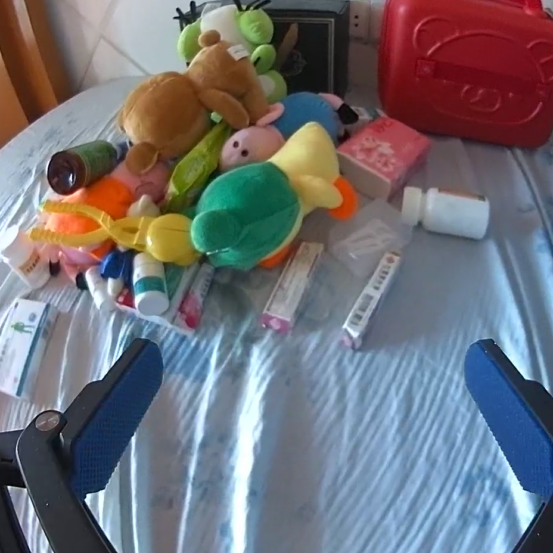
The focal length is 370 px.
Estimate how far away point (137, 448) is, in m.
0.255
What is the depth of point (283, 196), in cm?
33.3
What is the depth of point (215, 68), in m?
0.373
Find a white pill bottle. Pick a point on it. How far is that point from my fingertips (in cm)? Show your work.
Where the fingertips would meet: pixel (317, 335), depth ≈ 12.9 cm
White pill bottle: pixel (455, 213), depth ≈ 38.3 cm
Ahead = object depth − fingertip depth = 38.3 − 12.9 = 25.4 cm
Right of the fingertips ≈ 15.4 cm
Down from the fingertips ≈ -6.0 cm
Distance = √(ahead² + right² + down²) = √(25.4² + 15.4² + (-6.0)²) = 30.3 cm
